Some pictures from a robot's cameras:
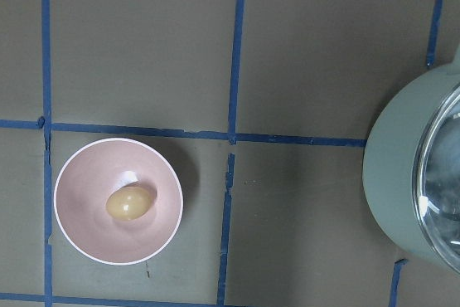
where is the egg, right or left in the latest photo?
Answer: left
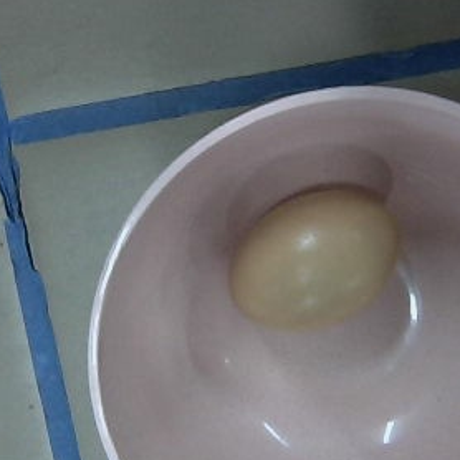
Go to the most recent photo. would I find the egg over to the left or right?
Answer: right
